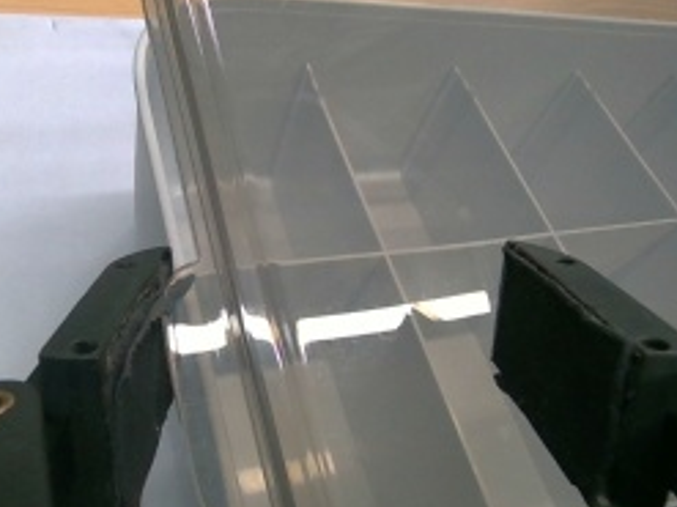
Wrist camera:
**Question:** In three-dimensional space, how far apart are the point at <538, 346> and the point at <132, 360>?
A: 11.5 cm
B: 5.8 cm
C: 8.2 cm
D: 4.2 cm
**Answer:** B: 5.8 cm

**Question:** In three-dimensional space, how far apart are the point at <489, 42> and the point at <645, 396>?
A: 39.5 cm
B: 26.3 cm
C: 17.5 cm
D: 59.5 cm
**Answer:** C: 17.5 cm

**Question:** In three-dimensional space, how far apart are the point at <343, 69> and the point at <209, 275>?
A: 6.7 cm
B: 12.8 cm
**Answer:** B: 12.8 cm

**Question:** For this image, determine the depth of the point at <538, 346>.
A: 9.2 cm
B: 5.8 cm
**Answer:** A: 9.2 cm

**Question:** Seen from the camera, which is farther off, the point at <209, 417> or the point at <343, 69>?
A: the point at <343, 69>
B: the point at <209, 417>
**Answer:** A: the point at <343, 69>

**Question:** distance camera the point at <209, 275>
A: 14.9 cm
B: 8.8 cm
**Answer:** B: 8.8 cm

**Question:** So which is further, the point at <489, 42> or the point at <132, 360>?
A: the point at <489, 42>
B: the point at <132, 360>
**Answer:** A: the point at <489, 42>

